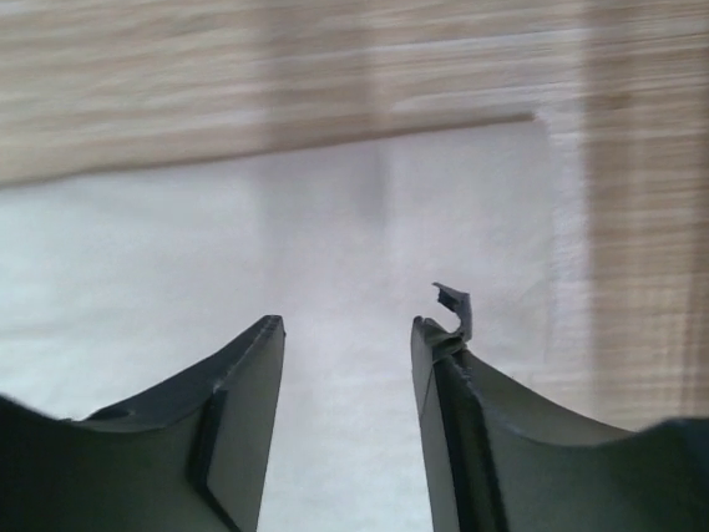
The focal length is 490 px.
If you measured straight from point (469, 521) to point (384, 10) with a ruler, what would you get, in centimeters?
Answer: 15.1 cm
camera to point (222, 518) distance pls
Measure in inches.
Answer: 3.3 in
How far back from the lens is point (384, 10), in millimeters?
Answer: 162 mm
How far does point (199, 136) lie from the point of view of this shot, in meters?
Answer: 0.182 m
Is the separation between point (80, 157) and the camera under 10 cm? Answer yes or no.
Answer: no
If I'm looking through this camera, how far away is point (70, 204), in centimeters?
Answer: 19.6 cm
